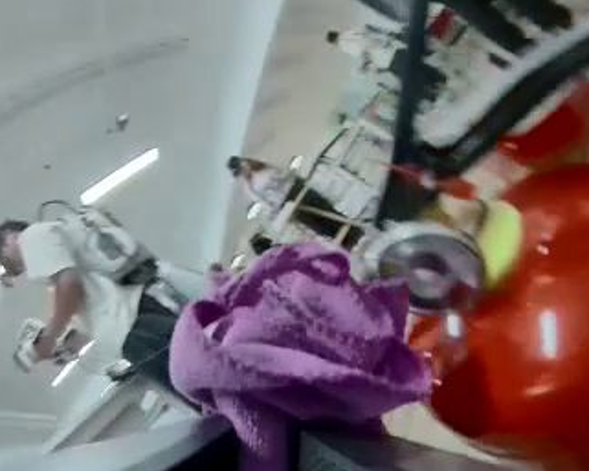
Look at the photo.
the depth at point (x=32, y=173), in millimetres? 2512 mm
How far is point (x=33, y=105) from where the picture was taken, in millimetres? 2025 mm
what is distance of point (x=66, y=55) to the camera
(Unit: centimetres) 207.8 cm
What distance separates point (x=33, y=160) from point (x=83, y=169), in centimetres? 84.9 cm
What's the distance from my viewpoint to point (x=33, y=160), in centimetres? 245.5 cm
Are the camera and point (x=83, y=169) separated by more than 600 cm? no
